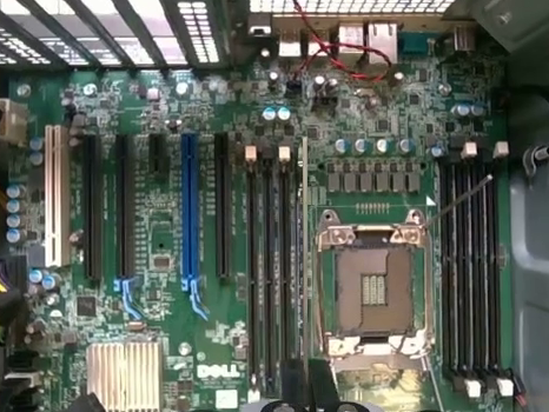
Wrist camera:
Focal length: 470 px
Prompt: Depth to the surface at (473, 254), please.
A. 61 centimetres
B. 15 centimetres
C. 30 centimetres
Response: C

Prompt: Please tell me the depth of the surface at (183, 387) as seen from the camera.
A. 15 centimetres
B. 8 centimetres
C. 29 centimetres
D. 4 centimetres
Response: C

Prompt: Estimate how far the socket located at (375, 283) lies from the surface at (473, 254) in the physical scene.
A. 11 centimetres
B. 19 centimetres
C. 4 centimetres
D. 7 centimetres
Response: D

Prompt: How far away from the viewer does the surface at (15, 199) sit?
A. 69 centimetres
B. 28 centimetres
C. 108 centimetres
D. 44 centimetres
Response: B

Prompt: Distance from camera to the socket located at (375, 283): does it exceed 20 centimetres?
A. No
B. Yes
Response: B

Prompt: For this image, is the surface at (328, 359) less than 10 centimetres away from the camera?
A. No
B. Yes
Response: A

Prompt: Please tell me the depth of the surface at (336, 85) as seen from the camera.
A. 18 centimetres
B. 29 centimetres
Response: B

